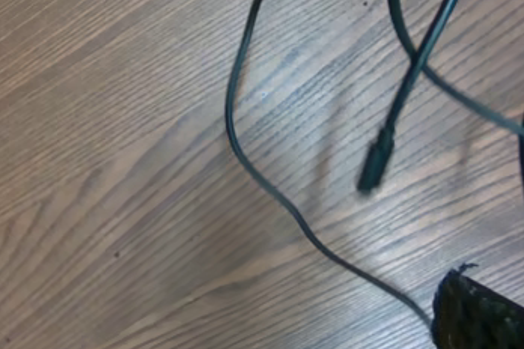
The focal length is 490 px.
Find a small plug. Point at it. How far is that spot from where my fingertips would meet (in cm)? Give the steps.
Where the fingertips would meet: pixel (198, 295), depth ≈ 9.5 cm
Small plug: pixel (380, 149), depth ≈ 35.7 cm
Ahead = object depth − fingertip depth = 35.7 − 9.5 = 26.2 cm
Right of the fingertips ≈ 13.0 cm
Down from the fingertips ≈ -1.4 cm
Total distance = √(ahead² + right² + down²) = √(26.2² + 13.0² + (-1.4)²) = 29.3 cm
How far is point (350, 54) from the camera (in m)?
0.365
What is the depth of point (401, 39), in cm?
36.0
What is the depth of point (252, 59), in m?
0.375
